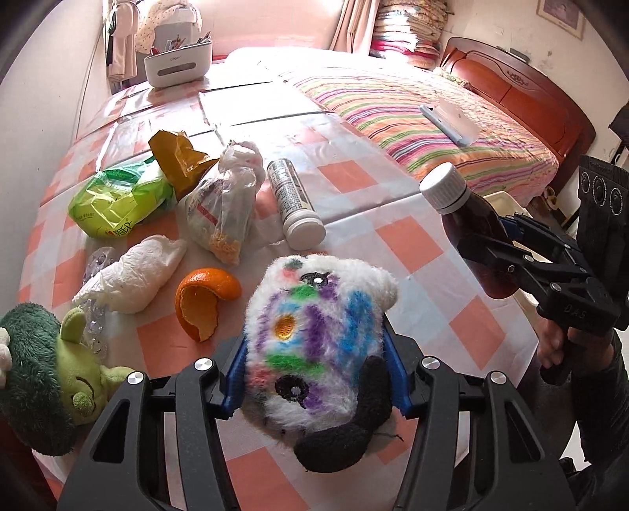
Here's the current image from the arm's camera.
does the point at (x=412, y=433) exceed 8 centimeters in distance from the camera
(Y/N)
Y
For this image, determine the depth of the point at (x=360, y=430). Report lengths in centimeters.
6.7 centimeters
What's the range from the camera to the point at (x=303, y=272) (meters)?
0.105 meters
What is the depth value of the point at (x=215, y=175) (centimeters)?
18.1 centimeters
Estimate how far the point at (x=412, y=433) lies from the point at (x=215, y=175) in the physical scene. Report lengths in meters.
0.250 meters
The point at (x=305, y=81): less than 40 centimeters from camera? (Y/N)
N
